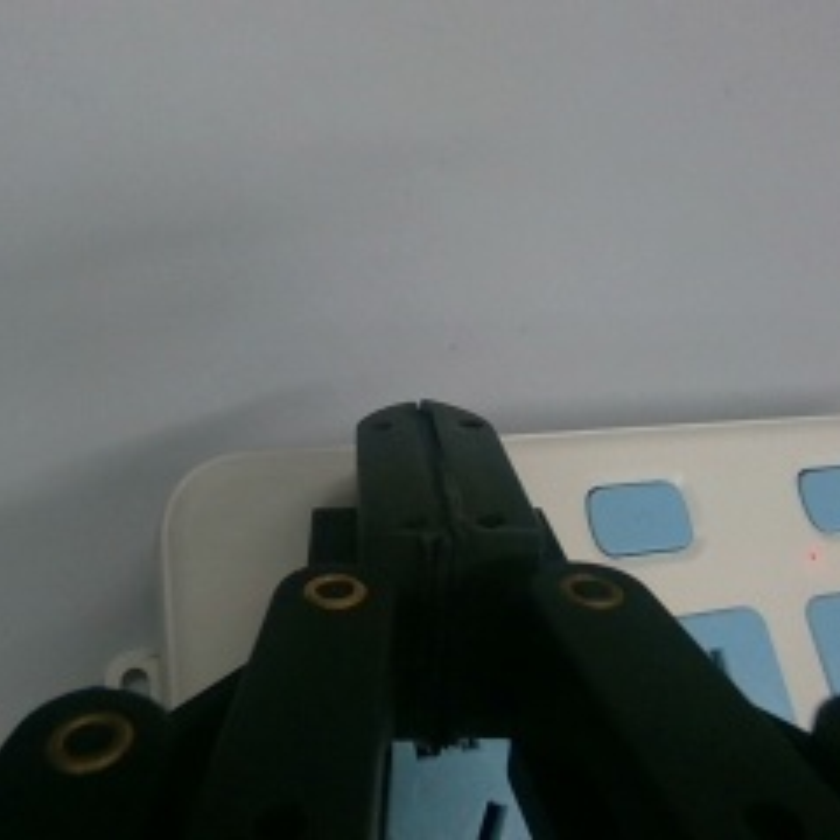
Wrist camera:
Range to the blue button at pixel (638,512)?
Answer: Roughly 12.1 centimetres.
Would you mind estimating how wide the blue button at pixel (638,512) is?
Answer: Something like 1.2 centimetres.
